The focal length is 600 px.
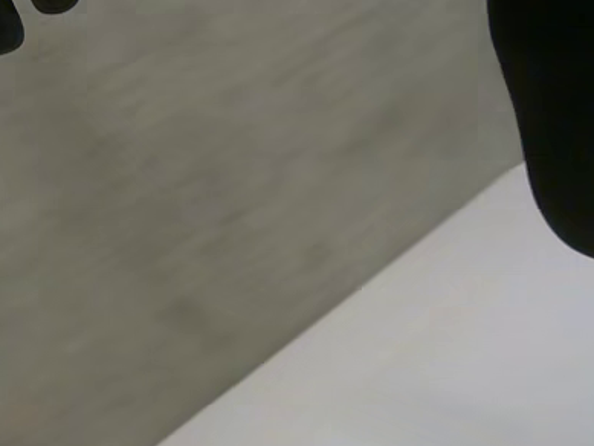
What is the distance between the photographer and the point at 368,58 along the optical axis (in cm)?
79.4

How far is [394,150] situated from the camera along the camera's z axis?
81.4 centimetres

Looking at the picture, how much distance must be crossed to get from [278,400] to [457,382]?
7.50 inches

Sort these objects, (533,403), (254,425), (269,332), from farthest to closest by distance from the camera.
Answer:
(269,332), (254,425), (533,403)

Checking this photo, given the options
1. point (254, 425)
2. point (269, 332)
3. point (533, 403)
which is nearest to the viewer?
point (533, 403)

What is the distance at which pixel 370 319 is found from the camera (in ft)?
2.248

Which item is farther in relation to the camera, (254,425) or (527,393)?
(254,425)

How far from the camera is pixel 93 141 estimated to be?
2.037 ft

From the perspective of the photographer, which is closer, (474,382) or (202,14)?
(474,382)

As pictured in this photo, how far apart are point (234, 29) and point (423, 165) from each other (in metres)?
0.319

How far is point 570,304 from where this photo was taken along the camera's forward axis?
0.531m

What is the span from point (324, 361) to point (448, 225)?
292 millimetres

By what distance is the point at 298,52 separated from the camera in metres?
0.742

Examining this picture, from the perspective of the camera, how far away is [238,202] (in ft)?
2.309

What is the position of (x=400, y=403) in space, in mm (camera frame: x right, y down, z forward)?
(84, 149, 515)

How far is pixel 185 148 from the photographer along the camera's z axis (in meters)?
0.671

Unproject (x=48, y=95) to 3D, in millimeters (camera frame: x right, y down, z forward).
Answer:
(-260, -133, 597)

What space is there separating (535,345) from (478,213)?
337mm

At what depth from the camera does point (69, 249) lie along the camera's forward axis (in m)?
0.609

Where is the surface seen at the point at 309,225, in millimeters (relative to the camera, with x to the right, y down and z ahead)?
(14, 2, 749)

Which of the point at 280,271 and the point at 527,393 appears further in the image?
the point at 280,271

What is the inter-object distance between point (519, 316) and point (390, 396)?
13.4cm

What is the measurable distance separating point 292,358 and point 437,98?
41.5cm
